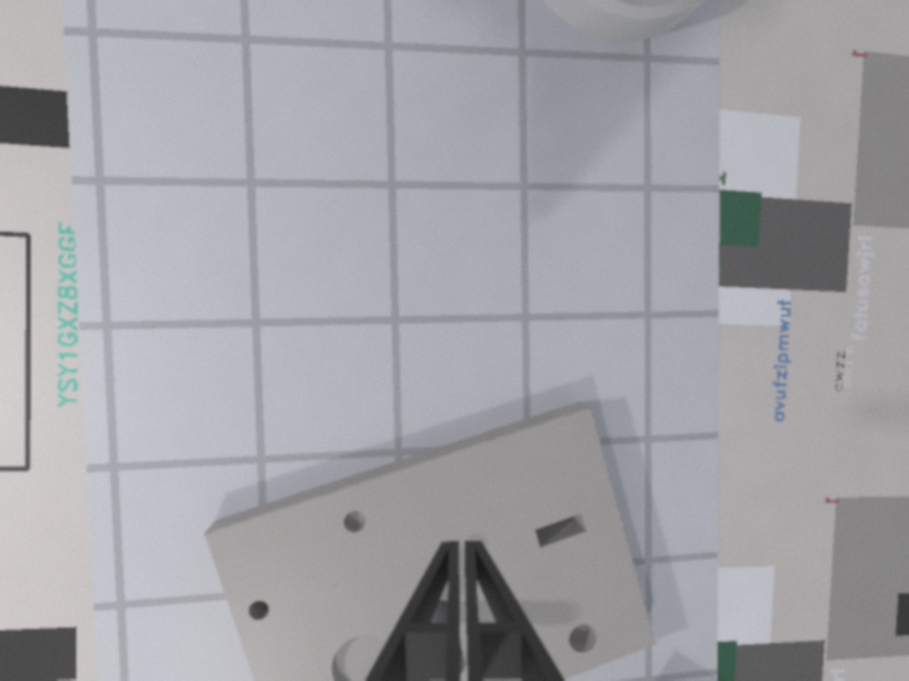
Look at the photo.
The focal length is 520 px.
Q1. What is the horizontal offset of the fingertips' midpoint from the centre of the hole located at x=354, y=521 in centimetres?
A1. ~4 cm

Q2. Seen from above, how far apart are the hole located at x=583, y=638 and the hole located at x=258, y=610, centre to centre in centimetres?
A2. ~13 cm

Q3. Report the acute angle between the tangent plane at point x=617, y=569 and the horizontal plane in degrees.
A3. ~0°

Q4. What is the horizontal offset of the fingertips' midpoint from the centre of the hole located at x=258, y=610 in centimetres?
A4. ~9 cm

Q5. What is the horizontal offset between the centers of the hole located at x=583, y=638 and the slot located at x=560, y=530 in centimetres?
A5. ~5 cm

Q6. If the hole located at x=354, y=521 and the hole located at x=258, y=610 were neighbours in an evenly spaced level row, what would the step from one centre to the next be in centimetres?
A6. ~5 cm

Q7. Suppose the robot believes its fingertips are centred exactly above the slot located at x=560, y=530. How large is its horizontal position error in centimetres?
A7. ~6 cm

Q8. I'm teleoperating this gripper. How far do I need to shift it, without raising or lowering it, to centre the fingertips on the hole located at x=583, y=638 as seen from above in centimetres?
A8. ~10 cm

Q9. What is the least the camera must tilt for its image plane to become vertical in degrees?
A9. ~82°

